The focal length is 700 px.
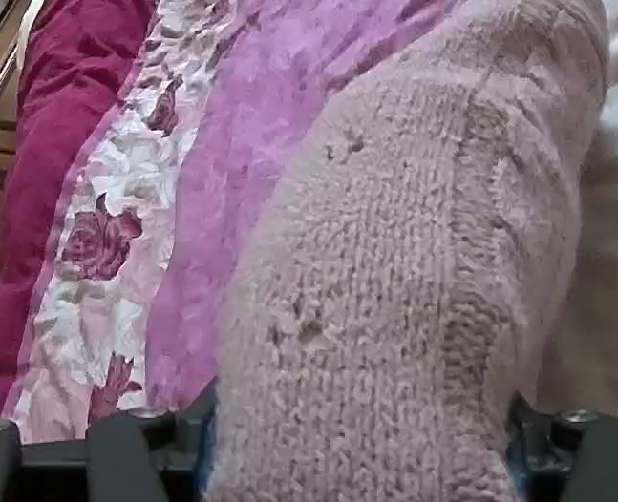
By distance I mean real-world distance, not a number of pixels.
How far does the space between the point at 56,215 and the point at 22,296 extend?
121 mm

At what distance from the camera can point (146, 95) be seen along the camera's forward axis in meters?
1.03

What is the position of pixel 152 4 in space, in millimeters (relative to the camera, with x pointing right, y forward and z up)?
(-282, 1182, 431)

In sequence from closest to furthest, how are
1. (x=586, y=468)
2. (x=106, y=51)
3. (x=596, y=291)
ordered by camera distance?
(x=586, y=468) → (x=596, y=291) → (x=106, y=51)

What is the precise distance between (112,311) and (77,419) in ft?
0.42

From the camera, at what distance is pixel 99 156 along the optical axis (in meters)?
0.96

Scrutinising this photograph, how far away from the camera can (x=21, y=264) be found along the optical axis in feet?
2.90

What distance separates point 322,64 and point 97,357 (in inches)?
16.28

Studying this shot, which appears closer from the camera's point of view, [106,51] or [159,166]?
[159,166]

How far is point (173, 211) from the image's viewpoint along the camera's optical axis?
75.9 centimetres

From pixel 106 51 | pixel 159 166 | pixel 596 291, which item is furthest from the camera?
pixel 106 51

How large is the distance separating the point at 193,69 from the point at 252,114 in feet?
1.13

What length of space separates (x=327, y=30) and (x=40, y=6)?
2.958 ft

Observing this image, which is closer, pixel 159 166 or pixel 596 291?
pixel 596 291

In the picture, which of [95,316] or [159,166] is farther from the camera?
[159,166]

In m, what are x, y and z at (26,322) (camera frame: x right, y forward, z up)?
(-0.360, 0.853, -0.093)

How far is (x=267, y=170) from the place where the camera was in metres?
0.55

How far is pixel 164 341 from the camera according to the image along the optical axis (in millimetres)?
623

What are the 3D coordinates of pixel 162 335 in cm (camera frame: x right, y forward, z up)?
(-13.3, 63.3, -7.7)

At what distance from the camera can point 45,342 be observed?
81.5cm

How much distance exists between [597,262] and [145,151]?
79.7 centimetres

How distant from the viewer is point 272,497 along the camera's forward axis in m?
0.09

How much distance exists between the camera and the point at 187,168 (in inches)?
29.36
